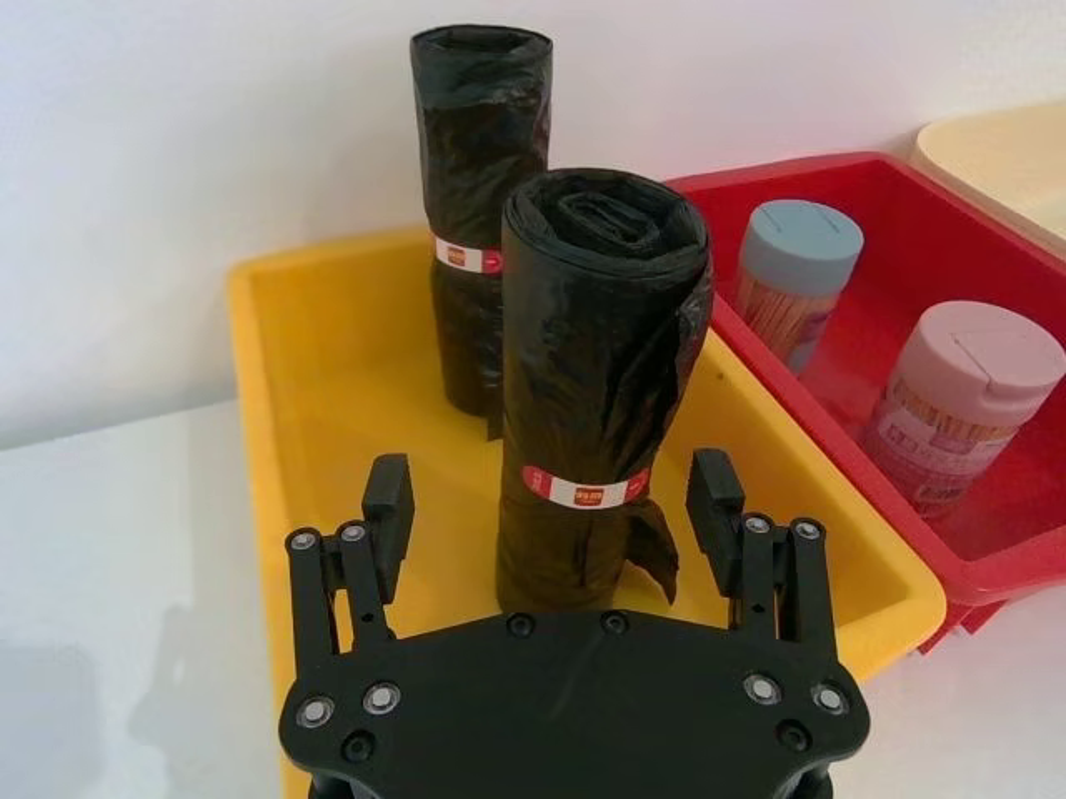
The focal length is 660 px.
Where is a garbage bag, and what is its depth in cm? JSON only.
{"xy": [605, 248], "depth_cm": 14.0}
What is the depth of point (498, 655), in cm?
10.8
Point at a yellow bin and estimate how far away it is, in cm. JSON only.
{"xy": [338, 373], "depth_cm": 32.6}
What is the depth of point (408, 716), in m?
0.099
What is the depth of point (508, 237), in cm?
13.9
